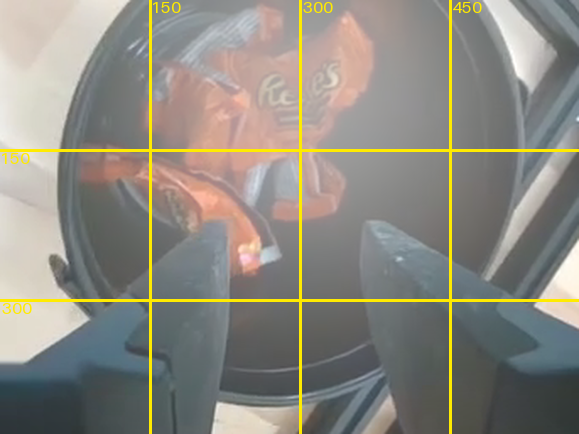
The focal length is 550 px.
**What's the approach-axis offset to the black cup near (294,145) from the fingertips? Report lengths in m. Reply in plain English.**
About 0.127 metres along the axis.

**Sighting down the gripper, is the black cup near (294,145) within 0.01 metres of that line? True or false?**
false

